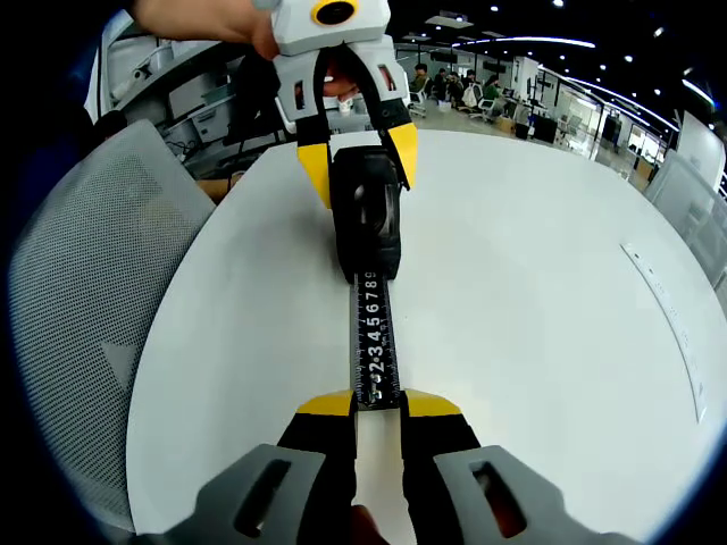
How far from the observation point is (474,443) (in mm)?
62

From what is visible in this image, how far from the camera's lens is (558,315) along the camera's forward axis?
151 mm

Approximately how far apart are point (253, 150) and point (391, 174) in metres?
1.046

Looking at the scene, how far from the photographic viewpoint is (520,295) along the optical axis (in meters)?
0.167

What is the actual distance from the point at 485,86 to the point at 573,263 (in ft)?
17.658

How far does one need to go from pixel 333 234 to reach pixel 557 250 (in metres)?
0.235

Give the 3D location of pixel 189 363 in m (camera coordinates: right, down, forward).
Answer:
(-0.141, 0.065, 0.138)

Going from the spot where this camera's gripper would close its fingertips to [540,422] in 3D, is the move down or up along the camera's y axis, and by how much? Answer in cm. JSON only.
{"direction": "down", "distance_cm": 2.7}

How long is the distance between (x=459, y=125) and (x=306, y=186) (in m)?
4.201

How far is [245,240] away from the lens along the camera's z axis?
23.1cm

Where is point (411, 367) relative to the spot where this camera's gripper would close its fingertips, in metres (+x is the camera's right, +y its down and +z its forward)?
(0.020, -0.008, 0.012)

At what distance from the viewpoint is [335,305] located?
171mm

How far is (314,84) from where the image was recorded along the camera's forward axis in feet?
0.415

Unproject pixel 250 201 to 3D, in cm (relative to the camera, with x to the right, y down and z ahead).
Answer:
(-16.9, -10.7, 29.1)

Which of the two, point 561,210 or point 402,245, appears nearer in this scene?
point 402,245

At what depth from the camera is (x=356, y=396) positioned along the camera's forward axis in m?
0.103

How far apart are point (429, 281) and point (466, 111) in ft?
18.235

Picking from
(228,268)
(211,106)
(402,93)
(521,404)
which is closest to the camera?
(521,404)

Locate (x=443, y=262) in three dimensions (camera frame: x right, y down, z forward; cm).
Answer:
(5.9, -1.3, 19.4)

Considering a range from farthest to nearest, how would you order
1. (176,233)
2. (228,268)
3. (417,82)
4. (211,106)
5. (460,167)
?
(417,82), (211,106), (460,167), (176,233), (228,268)

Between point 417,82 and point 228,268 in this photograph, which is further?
point 417,82

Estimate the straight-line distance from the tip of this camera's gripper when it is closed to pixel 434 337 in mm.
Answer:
50

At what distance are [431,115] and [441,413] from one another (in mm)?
5048

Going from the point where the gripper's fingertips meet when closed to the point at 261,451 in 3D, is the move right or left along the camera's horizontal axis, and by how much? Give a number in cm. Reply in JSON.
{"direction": "left", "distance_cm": 3.7}

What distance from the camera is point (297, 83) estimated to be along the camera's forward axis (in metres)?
0.124

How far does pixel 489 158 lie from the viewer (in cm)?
36.6
